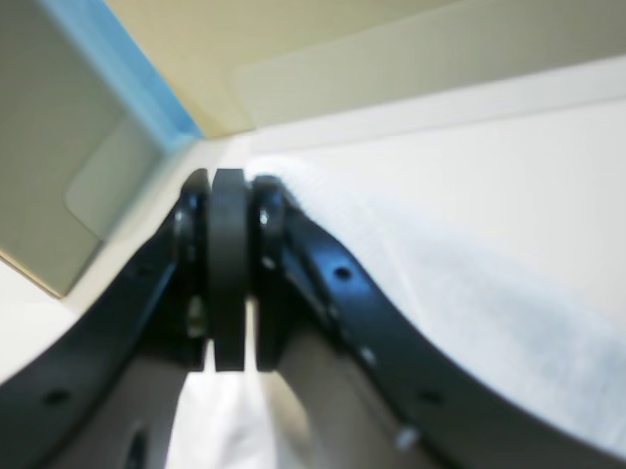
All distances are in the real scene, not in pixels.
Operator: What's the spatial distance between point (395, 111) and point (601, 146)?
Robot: Approximately 20.9 centimeters.
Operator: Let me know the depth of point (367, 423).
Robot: Approximately 6.5 centimeters.
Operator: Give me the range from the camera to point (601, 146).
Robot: Approximately 42.7 centimeters.
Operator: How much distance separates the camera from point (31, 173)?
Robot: Approximately 54.2 centimeters.
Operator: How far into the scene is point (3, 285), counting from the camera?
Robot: Approximately 71.2 centimeters.
